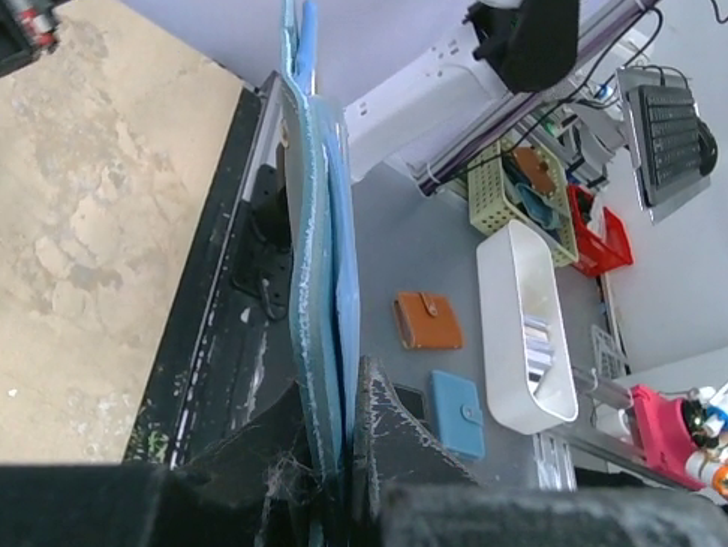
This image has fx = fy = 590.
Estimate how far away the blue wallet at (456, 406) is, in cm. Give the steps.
Real span ≈ 10.4 cm
Edge pixels: (454, 375), (461, 455)
Span in the image = √((461 - 454)² + (455 - 375)²) = 80 px
Distance from the camera = focal length × real span / span in the image = 590 × 10.4 / 80 = 76.7 cm
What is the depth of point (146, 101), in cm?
69.5
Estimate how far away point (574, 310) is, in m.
2.914
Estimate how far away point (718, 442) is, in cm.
93.2
